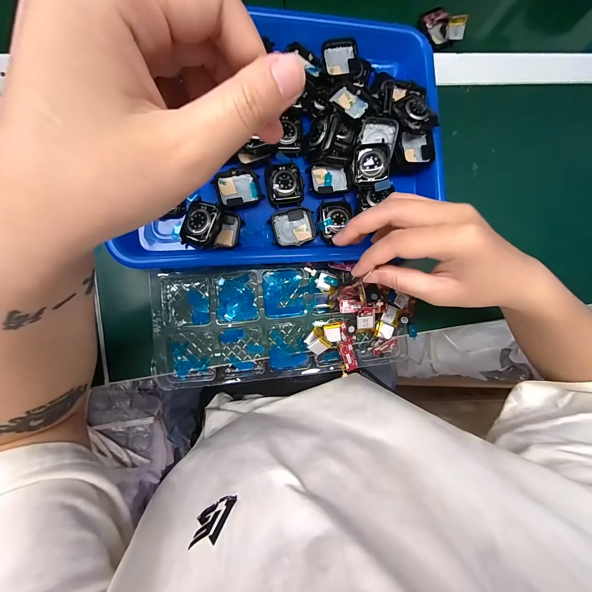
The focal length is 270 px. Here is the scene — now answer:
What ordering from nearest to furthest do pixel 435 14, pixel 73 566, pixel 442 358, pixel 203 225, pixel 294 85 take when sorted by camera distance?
1. pixel 294 85
2. pixel 73 566
3. pixel 203 225
4. pixel 435 14
5. pixel 442 358

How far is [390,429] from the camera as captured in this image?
0.269 metres

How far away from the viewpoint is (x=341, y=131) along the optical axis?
10.68 inches

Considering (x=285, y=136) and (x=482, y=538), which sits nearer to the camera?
(x=482, y=538)

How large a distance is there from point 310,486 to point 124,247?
0.263m

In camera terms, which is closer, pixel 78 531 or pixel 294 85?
pixel 294 85

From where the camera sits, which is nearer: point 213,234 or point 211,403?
point 213,234

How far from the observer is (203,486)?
22.8 cm

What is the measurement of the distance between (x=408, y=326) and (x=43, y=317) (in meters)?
0.311

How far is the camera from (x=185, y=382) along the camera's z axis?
0.911 feet

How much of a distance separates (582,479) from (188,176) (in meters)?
0.306

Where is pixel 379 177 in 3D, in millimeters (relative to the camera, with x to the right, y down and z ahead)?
(83, -118, 273)

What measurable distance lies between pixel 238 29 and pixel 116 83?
48 millimetres

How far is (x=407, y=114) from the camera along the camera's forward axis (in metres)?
0.273

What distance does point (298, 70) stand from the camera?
10.1 cm

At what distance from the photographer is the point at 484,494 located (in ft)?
0.645

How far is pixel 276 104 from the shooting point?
0.103 metres

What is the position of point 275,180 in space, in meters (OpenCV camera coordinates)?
(-0.020, -0.115, 0.274)

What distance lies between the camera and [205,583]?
15.5cm

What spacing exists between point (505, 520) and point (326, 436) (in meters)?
0.146

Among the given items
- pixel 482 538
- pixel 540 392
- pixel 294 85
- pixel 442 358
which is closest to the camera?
pixel 294 85

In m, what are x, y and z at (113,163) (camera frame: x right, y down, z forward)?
(-0.055, -0.040, 0.083)

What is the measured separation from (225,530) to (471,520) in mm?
165
